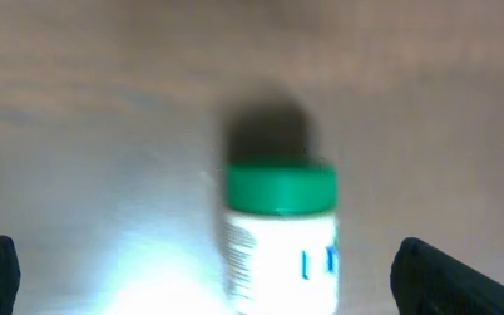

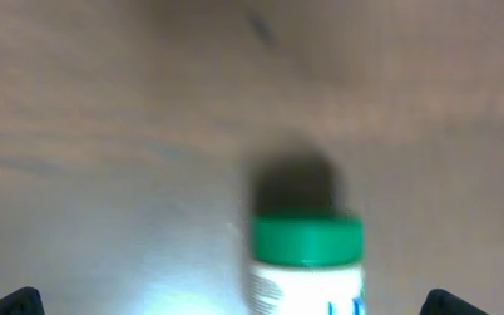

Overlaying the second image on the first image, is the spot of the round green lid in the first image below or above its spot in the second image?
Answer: Above
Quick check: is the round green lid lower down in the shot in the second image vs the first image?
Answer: Yes
